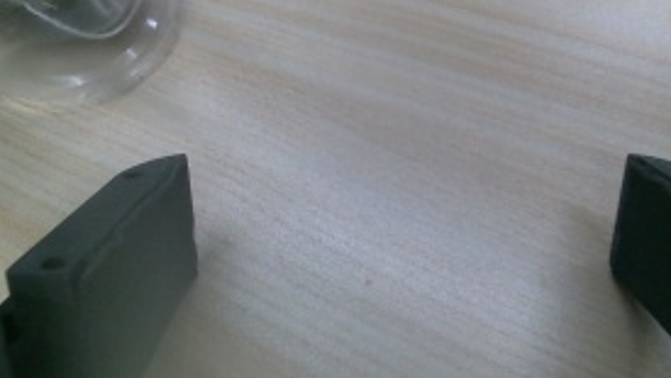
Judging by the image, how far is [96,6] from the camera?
0.13m

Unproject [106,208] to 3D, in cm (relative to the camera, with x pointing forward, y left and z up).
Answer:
(7.7, 3.2, -0.3)

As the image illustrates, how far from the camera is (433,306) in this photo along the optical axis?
0.11 metres

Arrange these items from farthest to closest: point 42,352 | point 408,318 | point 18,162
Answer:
point 18,162
point 408,318
point 42,352

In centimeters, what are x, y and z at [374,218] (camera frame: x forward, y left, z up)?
(11.8, -0.9, -0.6)

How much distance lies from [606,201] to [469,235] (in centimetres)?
3.2

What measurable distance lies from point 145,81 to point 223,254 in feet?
0.17

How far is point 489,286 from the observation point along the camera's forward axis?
4.37 inches

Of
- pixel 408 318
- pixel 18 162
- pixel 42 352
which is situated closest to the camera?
pixel 42 352

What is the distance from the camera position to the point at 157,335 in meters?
0.09

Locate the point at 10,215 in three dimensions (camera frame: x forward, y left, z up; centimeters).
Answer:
(12.4, 7.4, -0.6)

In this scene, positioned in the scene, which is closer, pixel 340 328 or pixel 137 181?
pixel 137 181

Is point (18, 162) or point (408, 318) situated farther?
point (18, 162)

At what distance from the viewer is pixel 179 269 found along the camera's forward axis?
0.301ft

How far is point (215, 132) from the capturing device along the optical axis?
0.13 meters

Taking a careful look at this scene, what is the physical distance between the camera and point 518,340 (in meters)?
0.11

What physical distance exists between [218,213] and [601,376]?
8.6cm

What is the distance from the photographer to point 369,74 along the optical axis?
13.3 centimetres

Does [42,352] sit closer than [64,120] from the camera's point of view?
Yes

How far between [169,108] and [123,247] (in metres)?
0.07

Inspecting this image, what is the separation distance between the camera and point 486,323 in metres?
0.11

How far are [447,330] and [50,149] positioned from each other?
0.10 metres

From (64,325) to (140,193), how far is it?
0.02 m
